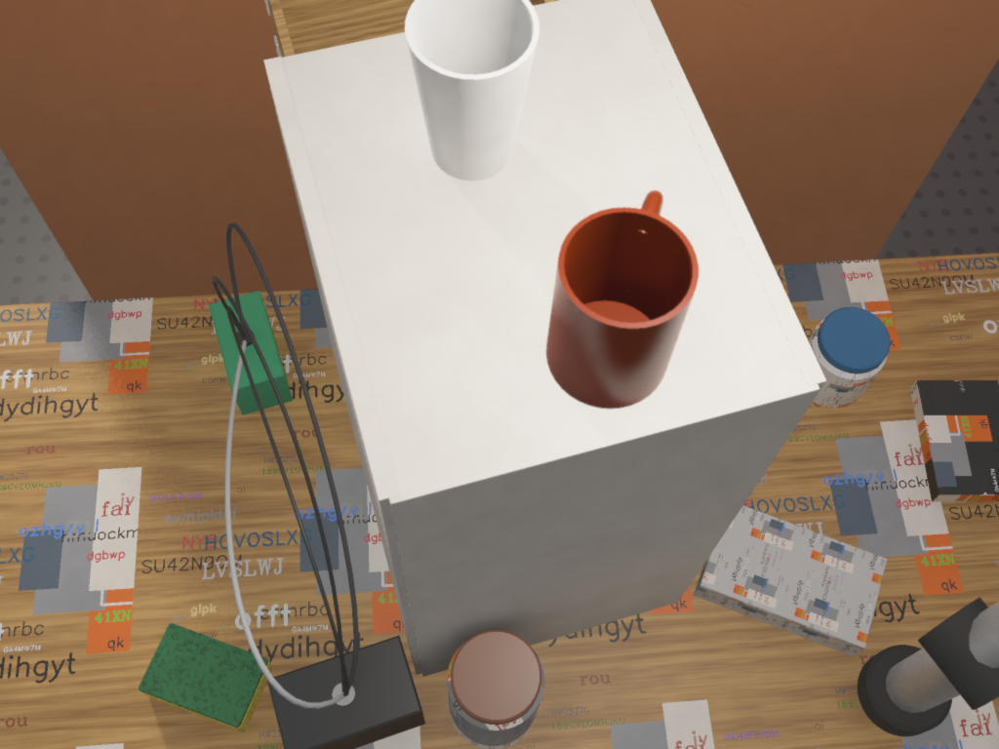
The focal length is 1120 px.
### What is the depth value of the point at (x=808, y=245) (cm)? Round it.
161

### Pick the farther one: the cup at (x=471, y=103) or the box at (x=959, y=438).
box

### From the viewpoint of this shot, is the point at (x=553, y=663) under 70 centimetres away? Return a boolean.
False

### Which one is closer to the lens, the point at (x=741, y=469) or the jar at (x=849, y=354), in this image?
point at (x=741, y=469)

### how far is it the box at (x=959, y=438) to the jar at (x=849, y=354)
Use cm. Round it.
16

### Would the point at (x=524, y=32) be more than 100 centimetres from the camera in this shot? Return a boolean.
False

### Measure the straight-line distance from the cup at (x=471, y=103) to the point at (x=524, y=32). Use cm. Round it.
6

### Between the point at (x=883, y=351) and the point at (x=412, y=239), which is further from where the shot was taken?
point at (x=883, y=351)

